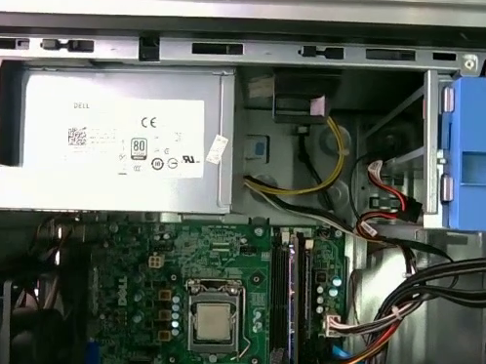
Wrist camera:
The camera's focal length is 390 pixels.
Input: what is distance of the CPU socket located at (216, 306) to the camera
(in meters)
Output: 0.345 meters
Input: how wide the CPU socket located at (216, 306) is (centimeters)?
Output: 4.6 centimeters
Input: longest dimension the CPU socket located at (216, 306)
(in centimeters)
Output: 6.6 centimeters
